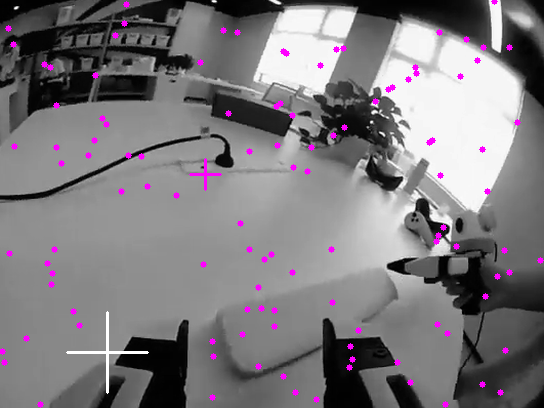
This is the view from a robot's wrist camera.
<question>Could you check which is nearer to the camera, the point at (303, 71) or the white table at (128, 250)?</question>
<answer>the white table at (128, 250)</answer>
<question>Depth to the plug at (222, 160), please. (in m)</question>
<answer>0.410 meters</answer>
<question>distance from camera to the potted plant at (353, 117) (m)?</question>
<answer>0.804 meters</answer>
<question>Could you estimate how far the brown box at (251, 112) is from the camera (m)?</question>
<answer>0.772 meters</answer>
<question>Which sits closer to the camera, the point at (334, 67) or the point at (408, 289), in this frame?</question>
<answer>the point at (408, 289)</answer>
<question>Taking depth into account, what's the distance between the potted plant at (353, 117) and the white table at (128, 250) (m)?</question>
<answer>0.887 meters</answer>
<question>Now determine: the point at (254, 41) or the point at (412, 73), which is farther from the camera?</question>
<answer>the point at (254, 41)</answer>
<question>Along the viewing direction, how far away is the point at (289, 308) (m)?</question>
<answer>0.181 meters</answer>
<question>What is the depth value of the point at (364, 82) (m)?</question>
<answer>2.340 meters</answer>
